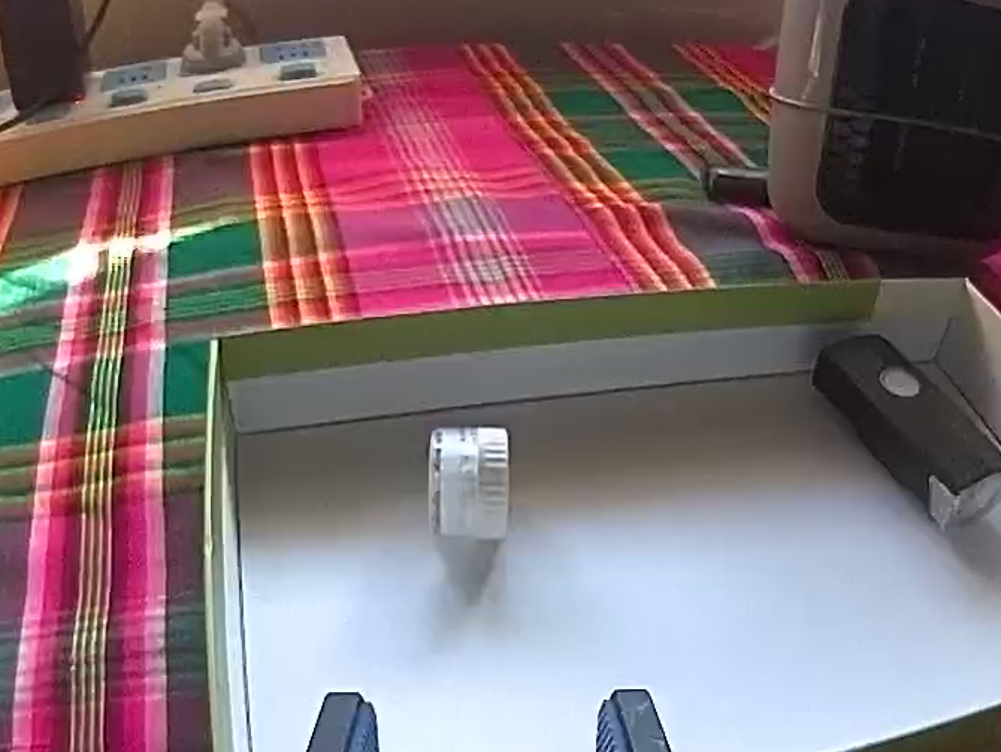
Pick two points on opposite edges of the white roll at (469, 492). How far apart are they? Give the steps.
True size ≈ 2.6 cm
Edge pixels: (469, 428), (469, 538)
Size in pixels = 538 - 428 = 110 px
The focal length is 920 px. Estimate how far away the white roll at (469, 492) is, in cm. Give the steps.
Depth = focal length × true size / size in pixels = 920 × 2.6 / 110 = 21.7 cm
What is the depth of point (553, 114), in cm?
43.7
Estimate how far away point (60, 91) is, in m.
0.382
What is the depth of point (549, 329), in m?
0.255
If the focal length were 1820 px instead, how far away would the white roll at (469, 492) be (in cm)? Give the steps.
Depth = focal length × true size / size in pixels = 1820 × 2.6 / 110 = 43.0 cm
